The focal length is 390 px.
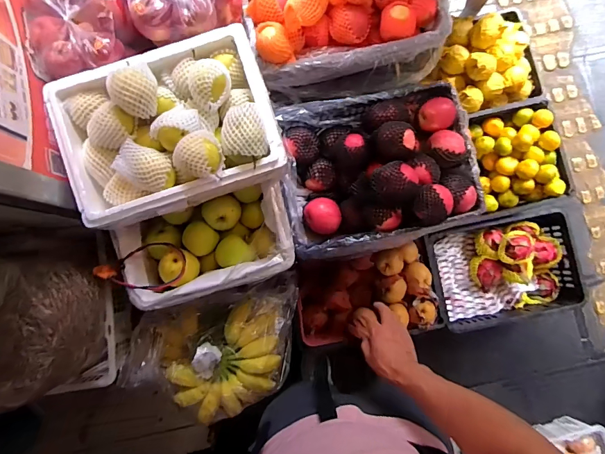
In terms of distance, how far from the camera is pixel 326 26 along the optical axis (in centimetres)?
95.6

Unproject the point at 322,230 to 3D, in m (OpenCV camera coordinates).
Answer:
(0.051, 0.008, 0.943)

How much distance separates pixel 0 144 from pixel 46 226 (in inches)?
9.35

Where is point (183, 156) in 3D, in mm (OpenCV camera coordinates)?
(-214, -127, 706)

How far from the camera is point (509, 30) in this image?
1.321m

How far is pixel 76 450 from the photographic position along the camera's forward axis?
4.727 feet

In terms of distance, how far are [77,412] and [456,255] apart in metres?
1.444

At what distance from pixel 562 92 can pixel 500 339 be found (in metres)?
1.052

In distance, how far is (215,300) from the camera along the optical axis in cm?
93.6

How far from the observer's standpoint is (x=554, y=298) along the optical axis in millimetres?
1342

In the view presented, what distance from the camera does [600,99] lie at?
1.649m

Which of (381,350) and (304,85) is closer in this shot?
(381,350)

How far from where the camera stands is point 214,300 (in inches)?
36.89

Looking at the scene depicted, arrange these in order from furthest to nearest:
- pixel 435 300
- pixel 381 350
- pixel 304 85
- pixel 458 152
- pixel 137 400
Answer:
pixel 137 400
pixel 435 300
pixel 304 85
pixel 458 152
pixel 381 350

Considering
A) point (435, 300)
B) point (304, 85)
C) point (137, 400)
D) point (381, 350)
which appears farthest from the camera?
point (137, 400)

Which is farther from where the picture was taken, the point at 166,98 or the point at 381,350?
the point at 166,98

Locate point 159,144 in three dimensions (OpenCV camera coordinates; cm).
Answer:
(-26.6, -15.4, 73.1)

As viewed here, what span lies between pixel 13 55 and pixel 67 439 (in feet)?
4.208

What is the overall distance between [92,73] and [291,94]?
0.467 meters

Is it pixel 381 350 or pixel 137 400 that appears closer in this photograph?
pixel 381 350

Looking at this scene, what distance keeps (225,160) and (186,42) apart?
243 millimetres

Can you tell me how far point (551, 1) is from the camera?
163.1cm

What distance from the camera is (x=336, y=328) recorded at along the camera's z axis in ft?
4.193
